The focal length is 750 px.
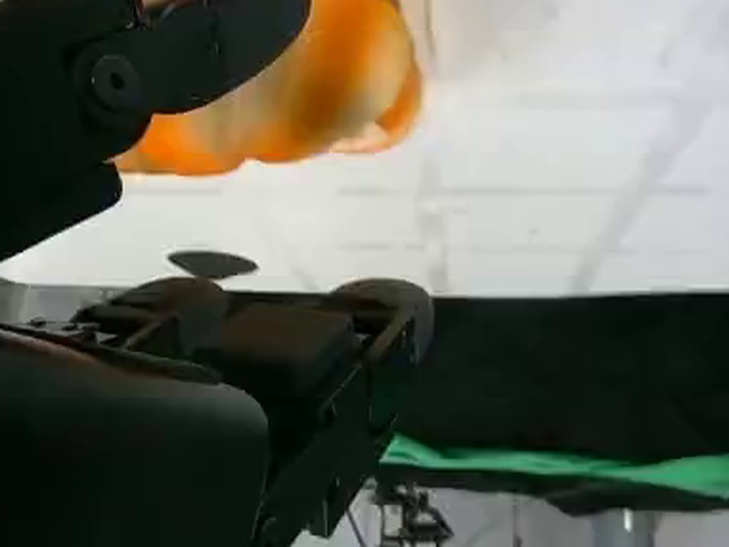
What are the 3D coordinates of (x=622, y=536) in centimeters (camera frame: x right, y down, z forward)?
(49.6, 50.9, 154.7)

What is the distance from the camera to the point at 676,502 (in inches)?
43.63

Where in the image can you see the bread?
(312, 90)

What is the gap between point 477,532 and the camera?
1.692 meters

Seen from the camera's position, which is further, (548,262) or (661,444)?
(661,444)

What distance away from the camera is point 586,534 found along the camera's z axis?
159.3cm

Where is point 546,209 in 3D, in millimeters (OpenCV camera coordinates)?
(83, -30, 356)

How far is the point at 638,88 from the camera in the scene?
24.1cm

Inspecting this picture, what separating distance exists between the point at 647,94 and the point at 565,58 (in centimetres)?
3.7

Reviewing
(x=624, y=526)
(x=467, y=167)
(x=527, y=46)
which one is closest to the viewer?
(x=527, y=46)

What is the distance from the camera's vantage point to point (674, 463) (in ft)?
2.601

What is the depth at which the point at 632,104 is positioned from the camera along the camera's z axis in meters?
0.252

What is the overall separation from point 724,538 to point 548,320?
1231 mm

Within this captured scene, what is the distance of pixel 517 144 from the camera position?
28.6 centimetres

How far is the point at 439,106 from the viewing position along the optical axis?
0.849ft

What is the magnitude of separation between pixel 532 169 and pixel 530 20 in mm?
111

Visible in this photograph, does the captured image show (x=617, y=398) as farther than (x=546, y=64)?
Yes

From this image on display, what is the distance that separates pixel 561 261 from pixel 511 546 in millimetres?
1396
